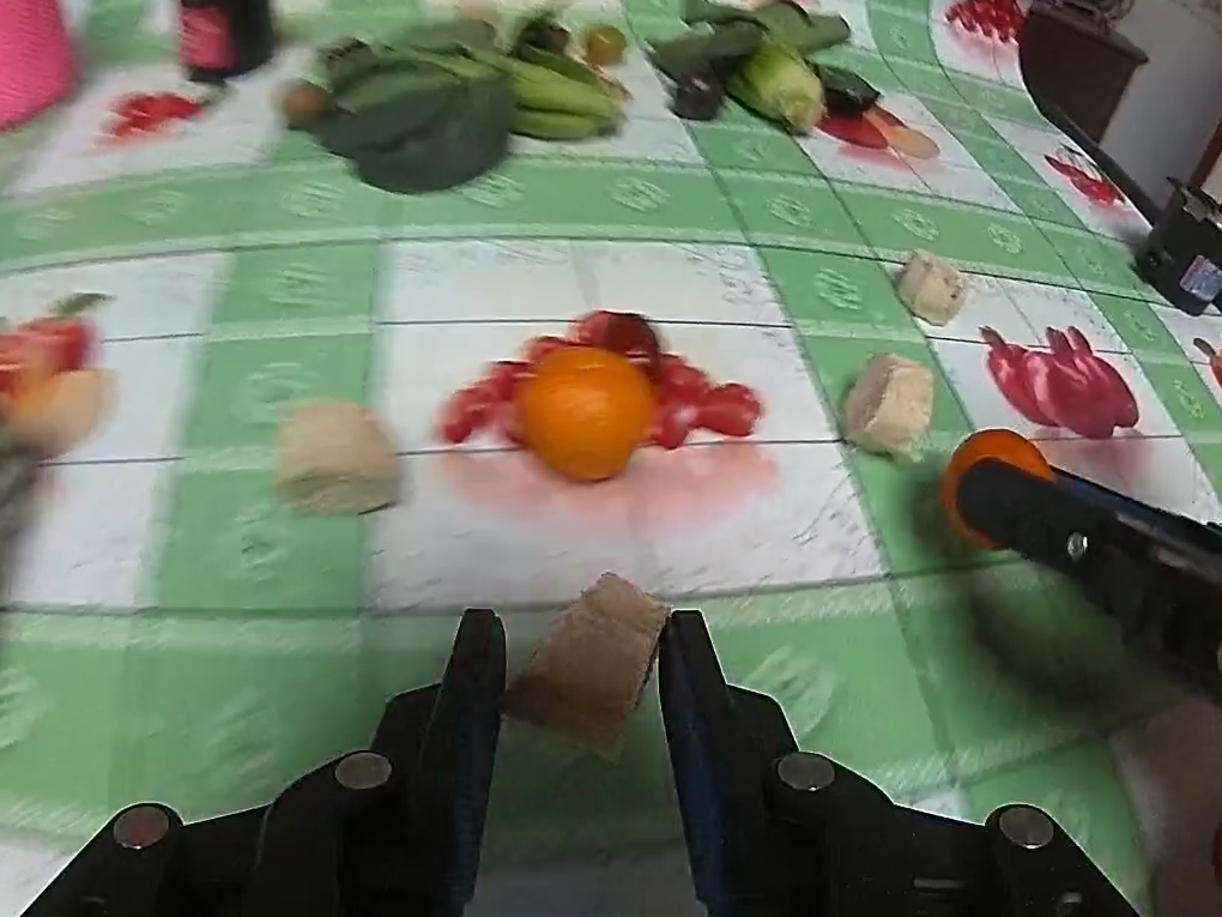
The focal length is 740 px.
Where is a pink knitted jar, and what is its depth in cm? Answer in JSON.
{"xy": [4, 68], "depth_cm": 26.7}
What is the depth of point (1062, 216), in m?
0.357
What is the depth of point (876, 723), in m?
0.163
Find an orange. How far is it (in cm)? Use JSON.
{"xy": [584, 404], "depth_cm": 17.7}
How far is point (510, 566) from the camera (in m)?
0.179
